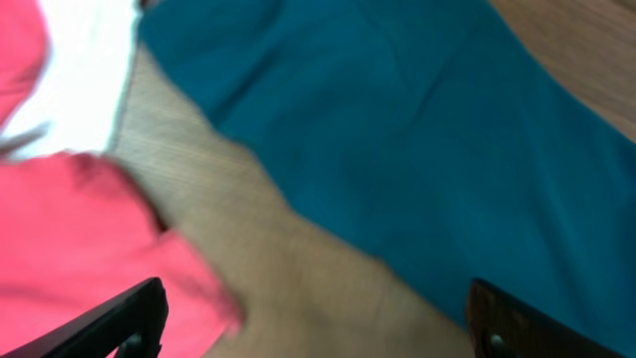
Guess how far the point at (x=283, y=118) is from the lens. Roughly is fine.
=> 22 centimetres
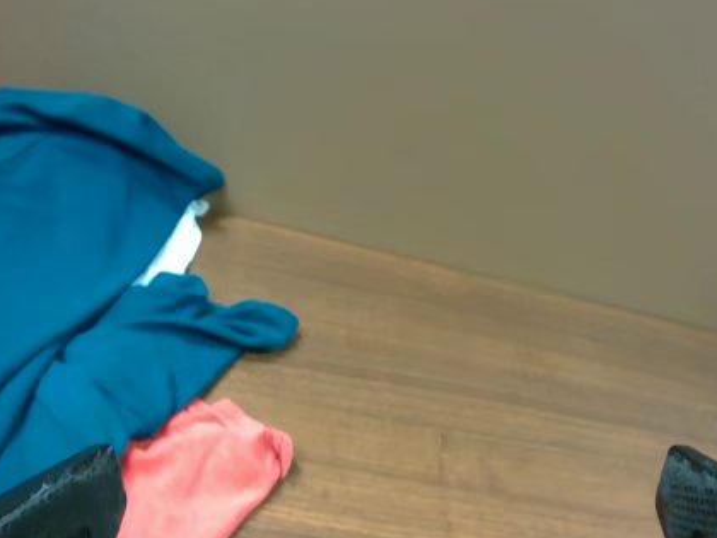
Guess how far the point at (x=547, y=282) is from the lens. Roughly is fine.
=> 65 centimetres
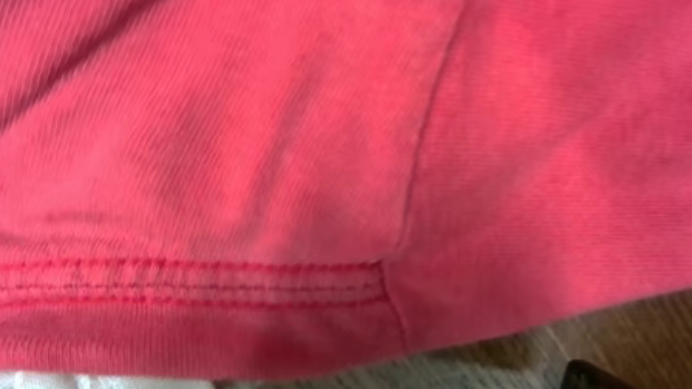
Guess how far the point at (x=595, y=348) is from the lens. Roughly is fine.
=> 11 centimetres
